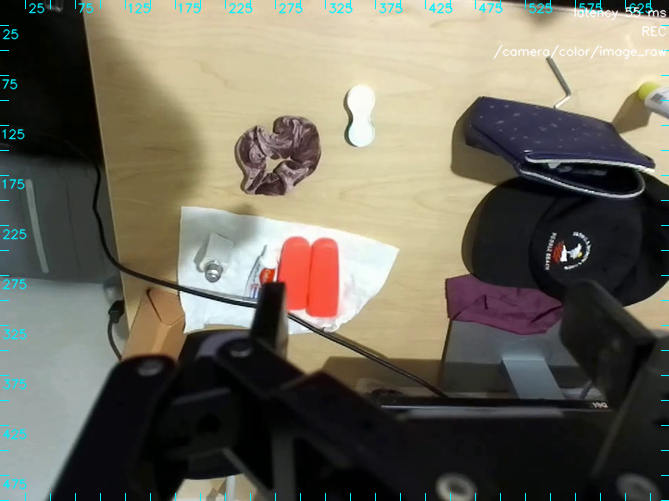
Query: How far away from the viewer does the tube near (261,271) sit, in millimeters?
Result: 676 millimetres.
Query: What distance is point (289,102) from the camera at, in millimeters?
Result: 564 millimetres.
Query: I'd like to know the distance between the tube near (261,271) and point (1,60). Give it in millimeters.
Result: 788 millimetres.
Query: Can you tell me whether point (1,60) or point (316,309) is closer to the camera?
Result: Point (316,309).
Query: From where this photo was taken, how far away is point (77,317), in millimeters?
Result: 1305 millimetres.
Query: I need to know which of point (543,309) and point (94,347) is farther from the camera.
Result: Point (94,347).
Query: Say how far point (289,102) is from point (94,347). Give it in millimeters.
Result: 963 millimetres.
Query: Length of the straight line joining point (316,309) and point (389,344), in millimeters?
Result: 160 millimetres.
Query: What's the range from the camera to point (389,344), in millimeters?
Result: 766 millimetres.
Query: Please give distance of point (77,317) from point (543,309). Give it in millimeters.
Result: 1119 millimetres.
